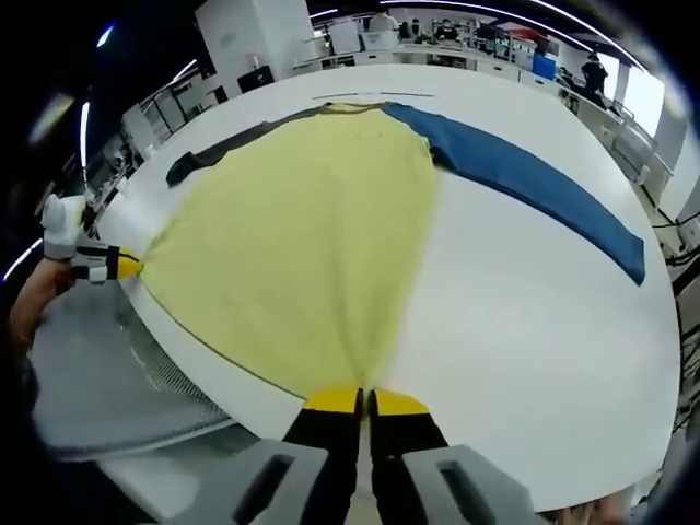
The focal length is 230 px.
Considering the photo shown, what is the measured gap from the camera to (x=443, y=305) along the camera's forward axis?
14.1 cm

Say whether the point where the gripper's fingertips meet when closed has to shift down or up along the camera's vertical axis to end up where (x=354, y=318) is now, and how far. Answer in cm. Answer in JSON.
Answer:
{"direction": "up", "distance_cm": 3.2}

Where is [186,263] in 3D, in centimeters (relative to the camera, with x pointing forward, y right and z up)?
(20.3, -19.5, 2.0)

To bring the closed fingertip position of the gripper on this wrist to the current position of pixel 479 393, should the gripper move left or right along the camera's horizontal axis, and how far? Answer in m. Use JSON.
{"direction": "right", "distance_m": 0.057}

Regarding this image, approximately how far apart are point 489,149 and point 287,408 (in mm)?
331

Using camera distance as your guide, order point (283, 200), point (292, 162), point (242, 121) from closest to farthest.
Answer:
1. point (283, 200)
2. point (292, 162)
3. point (242, 121)

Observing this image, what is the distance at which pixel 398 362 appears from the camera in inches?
5.04

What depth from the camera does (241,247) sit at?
0.636ft

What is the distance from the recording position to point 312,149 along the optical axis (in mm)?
256

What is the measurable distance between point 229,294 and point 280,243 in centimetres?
6.2

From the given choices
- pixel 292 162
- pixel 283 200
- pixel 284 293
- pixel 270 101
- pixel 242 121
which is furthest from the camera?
pixel 270 101

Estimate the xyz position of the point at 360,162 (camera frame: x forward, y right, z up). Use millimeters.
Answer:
(223, -1, 127)

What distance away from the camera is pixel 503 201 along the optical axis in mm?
177

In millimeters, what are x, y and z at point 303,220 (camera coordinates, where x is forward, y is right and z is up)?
(193, -51, 53)

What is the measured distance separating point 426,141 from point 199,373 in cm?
31.9

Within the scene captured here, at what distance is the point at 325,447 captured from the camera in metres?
0.062

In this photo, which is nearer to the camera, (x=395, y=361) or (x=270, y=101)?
(x=395, y=361)

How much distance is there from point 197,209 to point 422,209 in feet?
0.965

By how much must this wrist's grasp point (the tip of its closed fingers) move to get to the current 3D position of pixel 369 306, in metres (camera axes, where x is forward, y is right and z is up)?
(0.017, -0.006, 0.039)

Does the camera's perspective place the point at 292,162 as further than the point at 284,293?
Yes

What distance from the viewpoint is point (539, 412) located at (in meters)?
0.094

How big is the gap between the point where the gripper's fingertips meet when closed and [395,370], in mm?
9

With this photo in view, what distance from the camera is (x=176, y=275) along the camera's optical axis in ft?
0.651

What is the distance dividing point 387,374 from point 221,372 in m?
0.122

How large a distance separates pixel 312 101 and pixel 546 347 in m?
0.618

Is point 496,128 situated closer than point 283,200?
No

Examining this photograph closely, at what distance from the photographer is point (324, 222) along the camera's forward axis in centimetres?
18.7
